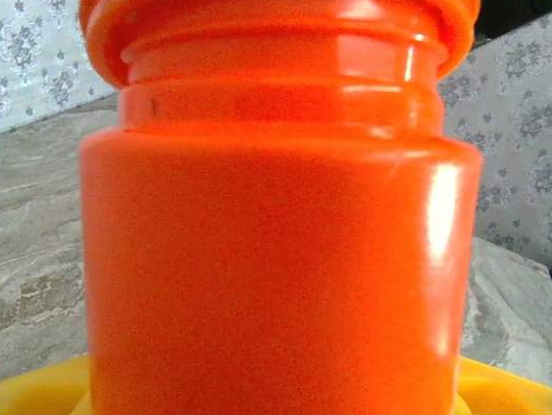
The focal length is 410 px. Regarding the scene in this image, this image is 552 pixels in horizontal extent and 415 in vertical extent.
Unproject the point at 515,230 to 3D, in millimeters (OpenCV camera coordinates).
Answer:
(370, 36, 644)

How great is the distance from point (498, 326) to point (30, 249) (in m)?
0.482

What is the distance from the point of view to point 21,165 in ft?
1.485

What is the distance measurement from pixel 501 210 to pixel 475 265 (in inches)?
5.95

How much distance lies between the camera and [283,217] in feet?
0.147

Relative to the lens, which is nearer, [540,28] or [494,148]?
[540,28]

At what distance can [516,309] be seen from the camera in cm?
48.5

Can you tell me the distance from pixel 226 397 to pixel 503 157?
65.7cm

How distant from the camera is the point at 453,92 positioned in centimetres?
58.9

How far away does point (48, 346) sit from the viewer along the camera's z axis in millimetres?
293

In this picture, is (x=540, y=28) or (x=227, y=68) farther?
(x=540, y=28)

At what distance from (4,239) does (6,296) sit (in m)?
0.071

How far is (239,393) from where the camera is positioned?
48mm

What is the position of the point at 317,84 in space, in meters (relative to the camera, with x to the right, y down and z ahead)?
(0.005, -0.014, 0.047)

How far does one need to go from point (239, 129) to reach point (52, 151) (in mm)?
522

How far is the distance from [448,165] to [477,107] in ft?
2.017

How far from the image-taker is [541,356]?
432mm

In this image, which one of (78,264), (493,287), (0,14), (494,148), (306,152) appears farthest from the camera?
(494,148)

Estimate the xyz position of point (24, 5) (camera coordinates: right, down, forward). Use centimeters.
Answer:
(-29.3, -23.5, 46.0)

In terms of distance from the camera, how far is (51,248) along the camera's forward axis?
0.368 meters

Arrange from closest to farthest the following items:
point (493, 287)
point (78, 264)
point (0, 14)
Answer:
point (78, 264), point (0, 14), point (493, 287)

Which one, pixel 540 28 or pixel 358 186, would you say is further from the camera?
pixel 540 28

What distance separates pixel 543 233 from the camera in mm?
632
